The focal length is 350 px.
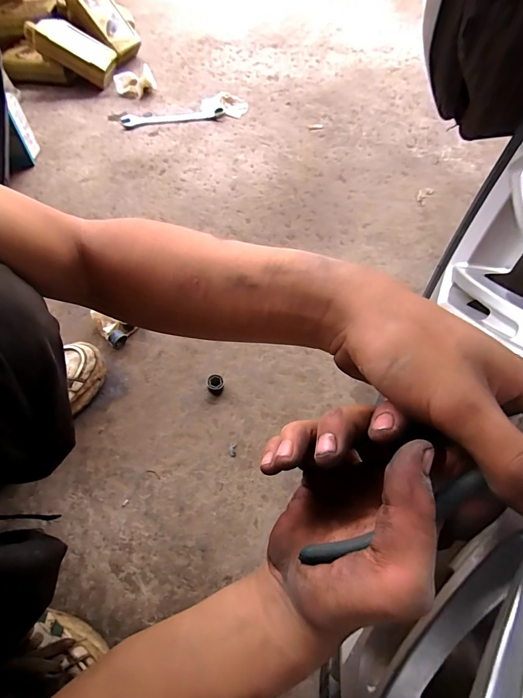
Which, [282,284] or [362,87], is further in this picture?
[362,87]

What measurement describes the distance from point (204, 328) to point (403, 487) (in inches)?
6.49

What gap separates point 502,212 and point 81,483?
626 mm

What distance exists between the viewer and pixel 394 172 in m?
0.92

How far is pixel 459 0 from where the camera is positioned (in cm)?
35.2

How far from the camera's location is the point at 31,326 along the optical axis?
0.20 metres

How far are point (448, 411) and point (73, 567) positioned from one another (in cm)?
54.5

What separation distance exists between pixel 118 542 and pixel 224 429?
23.6 cm

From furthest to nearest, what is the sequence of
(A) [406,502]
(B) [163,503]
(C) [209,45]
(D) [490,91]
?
(C) [209,45] > (B) [163,503] > (D) [490,91] > (A) [406,502]

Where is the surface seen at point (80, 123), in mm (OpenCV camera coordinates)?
(-511, -611, 1013)

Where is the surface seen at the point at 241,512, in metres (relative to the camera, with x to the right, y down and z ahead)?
(-0.033, 0.252, 0.505)

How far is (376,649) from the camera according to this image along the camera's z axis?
217 millimetres

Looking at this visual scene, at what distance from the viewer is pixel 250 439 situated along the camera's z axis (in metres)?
0.56

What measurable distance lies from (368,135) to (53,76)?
3.003 feet

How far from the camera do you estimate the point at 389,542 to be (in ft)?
0.46

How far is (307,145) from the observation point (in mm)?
974

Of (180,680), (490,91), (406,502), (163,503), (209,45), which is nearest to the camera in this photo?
(406,502)

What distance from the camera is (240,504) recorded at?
511mm

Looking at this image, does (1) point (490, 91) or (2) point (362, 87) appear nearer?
(1) point (490, 91)

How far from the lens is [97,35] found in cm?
108.3

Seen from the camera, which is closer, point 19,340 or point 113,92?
point 19,340

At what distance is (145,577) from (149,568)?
0.042 ft

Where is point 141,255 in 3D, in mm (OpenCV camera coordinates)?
(-86, -63, 248)
